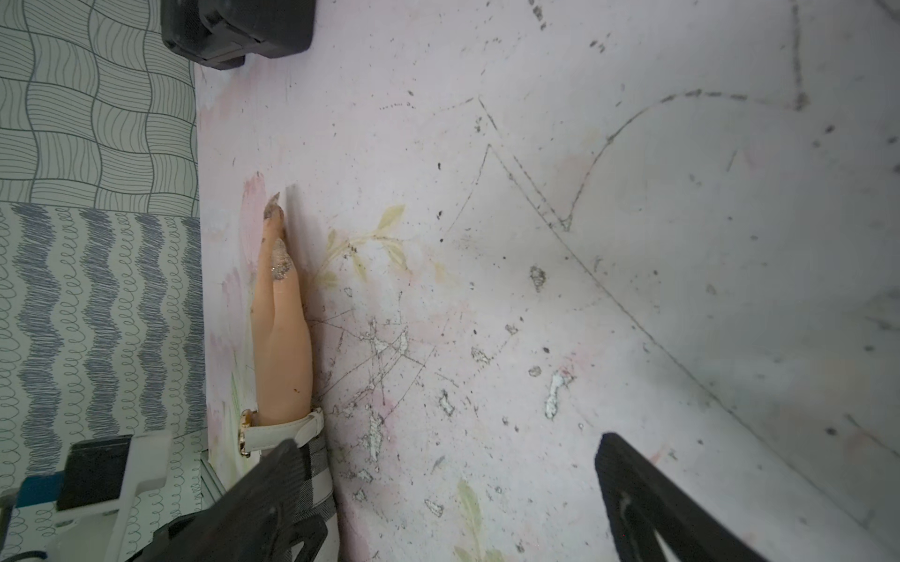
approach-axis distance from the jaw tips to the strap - 0.092 m
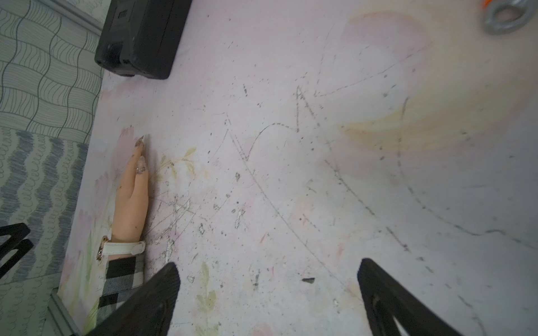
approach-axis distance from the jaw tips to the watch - 0.133 m
